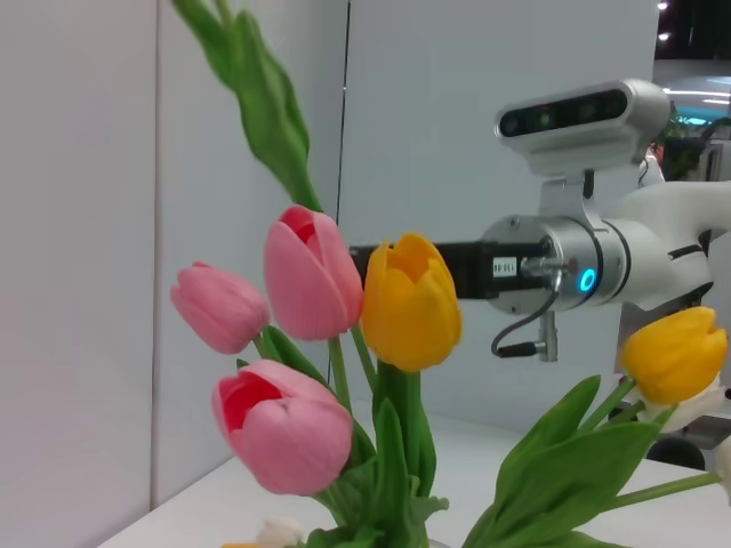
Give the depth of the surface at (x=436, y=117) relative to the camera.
0.960m
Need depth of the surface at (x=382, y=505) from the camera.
0.261m
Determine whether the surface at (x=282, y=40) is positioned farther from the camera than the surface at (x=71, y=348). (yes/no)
yes
